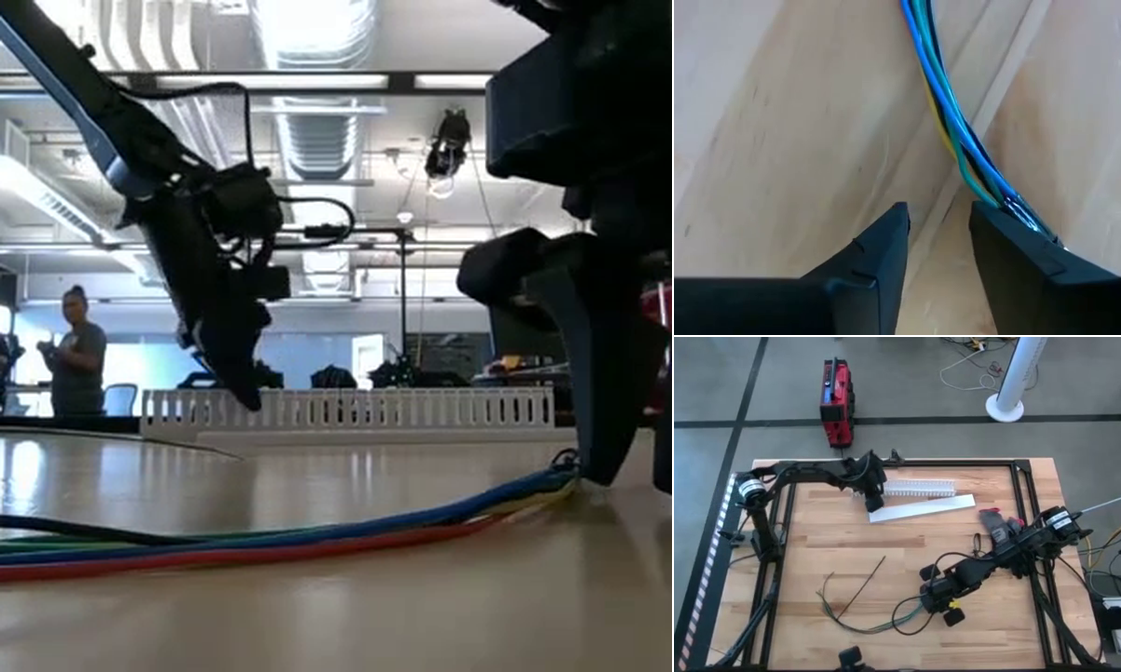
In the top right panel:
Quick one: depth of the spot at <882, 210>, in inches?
4.4 in
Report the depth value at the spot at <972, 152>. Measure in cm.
10.7 cm
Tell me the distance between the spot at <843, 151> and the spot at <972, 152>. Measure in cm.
4.7 cm
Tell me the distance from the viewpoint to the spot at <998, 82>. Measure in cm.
10.8 cm
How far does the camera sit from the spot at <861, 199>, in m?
0.111 m
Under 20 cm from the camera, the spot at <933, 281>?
Yes
